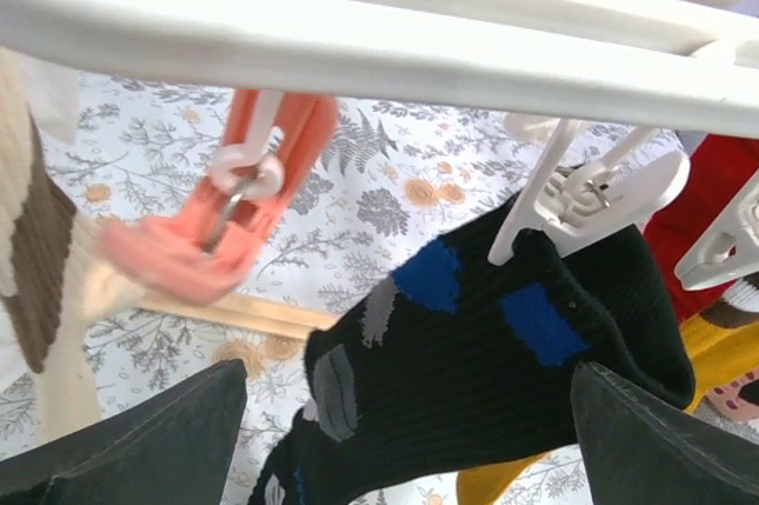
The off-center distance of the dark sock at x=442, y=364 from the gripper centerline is 1.0 centimeters to the right.
